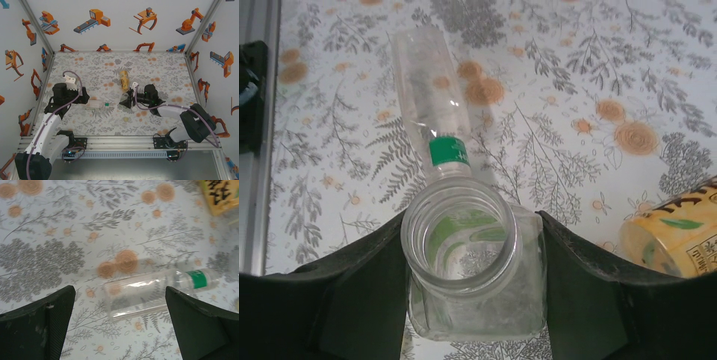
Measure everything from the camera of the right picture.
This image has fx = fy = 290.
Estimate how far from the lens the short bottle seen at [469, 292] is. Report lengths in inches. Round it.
Approx. 4 inches

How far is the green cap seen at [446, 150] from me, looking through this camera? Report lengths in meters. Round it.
Approx. 0.25 meters

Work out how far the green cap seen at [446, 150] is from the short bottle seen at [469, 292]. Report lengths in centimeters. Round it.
Approx. 15 centimeters

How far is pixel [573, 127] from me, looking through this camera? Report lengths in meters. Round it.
Approx. 0.31 meters

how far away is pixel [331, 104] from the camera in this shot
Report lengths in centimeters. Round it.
Approx. 36 centimeters

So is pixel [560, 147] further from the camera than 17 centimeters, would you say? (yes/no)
Yes

